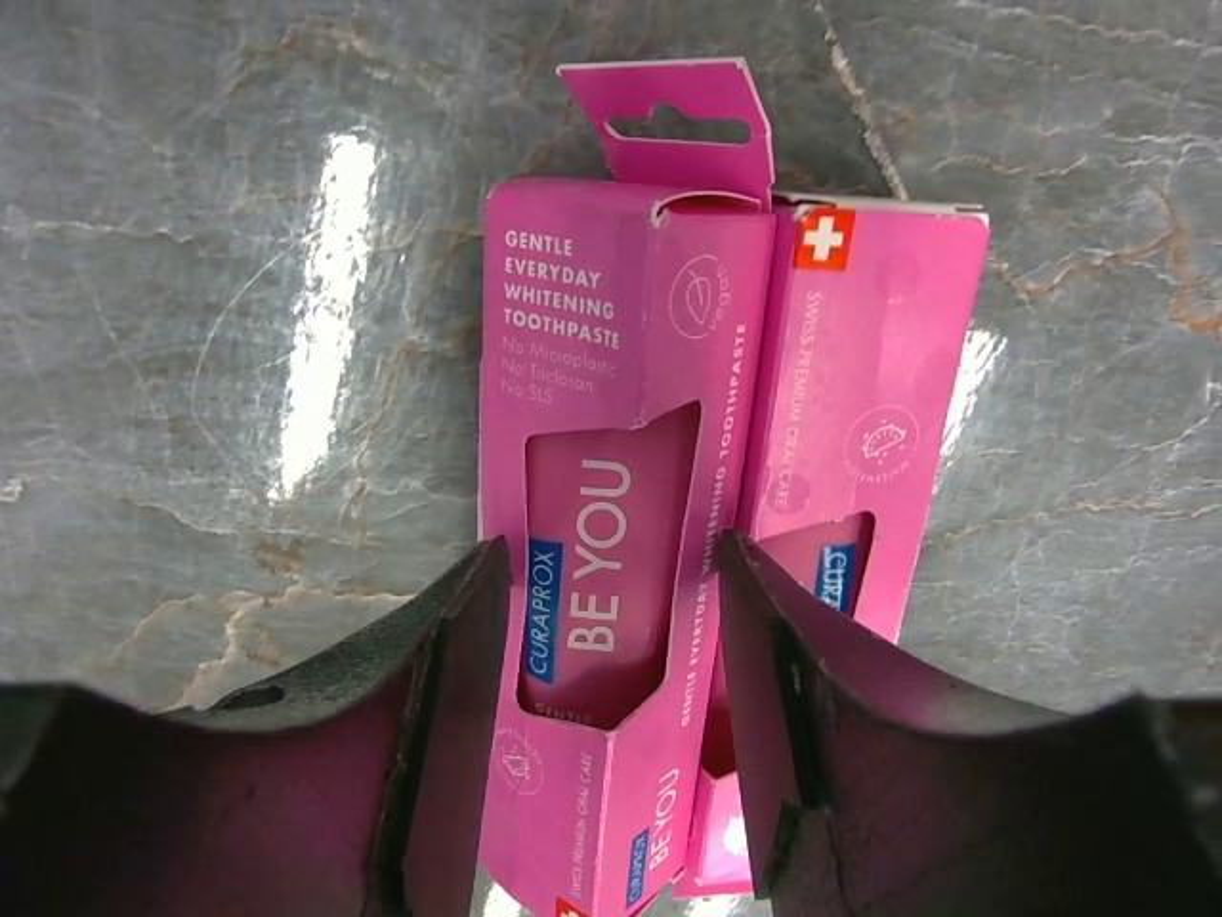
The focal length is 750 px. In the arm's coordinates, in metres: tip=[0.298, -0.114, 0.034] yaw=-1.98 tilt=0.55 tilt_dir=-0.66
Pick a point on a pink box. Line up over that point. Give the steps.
Pink box: pixel (625, 287)
Spot straight below the gripper: (613, 554)
Offset right in the picture ~ 0.001 m
Offset up in the picture ~ 0.054 m
Picture right, in the arm's axes = (cos(yaw), sin(yaw)) = (cos(-1.98), sin(-1.98)) = (-0.398, -0.917)
Picture up, in the arm's axes = (-sin(yaw), cos(yaw)) = (0.917, -0.398)
Move = offset right * picture right + offset up * picture up = 0.001 * (-0.398, -0.917) + 0.054 * (0.917, -0.398) = (0.049, -0.022) m
New position = tip + move = (0.298, -0.114) + (0.049, -0.022) = (0.347, -0.136) m
Distance to move = sqrt(0.049**2 + (-0.022)**2) = 0.054 m
Lined up before the move (within 0.02 m)? 0.054 >= 0.02, so no
